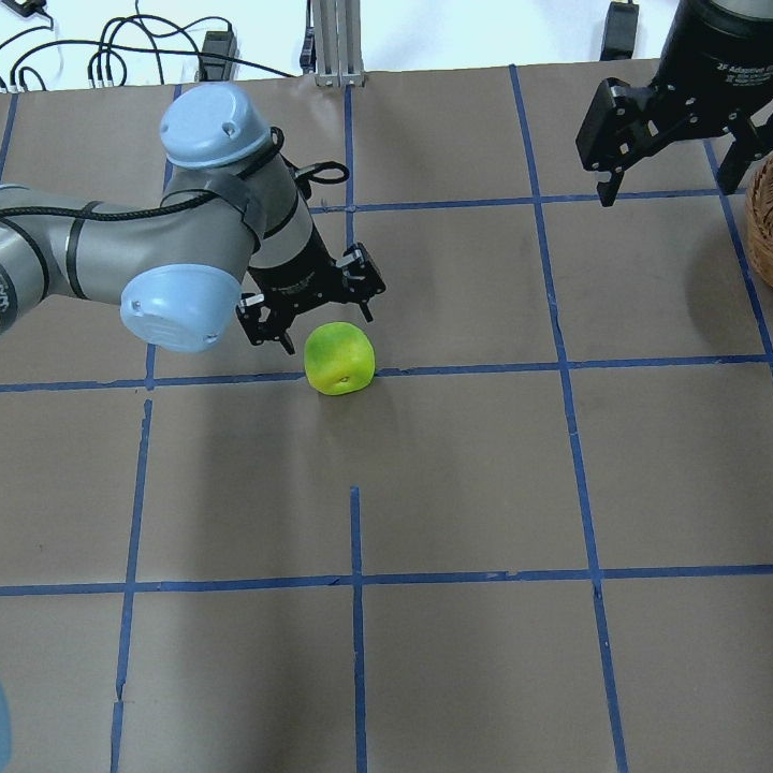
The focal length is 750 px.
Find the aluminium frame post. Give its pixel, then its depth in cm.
(337, 23), 96.7 cm
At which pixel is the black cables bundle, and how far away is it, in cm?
(105, 54), 118.9 cm
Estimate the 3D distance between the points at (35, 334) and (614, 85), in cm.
72.5
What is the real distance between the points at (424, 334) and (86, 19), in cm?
86.1
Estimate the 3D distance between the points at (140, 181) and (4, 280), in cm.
58.7
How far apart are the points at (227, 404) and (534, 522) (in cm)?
36.8
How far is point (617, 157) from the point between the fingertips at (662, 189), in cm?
7.3
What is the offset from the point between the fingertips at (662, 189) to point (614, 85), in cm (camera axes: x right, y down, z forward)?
-6.9, -4.6, -8.6
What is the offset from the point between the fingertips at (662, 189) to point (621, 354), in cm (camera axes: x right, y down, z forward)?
8.0, 11.5, 29.5
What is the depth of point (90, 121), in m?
1.077
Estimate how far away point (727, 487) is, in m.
0.804
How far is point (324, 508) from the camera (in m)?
0.821
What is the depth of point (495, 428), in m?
0.845
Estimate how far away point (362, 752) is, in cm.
71.8
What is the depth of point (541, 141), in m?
1.007
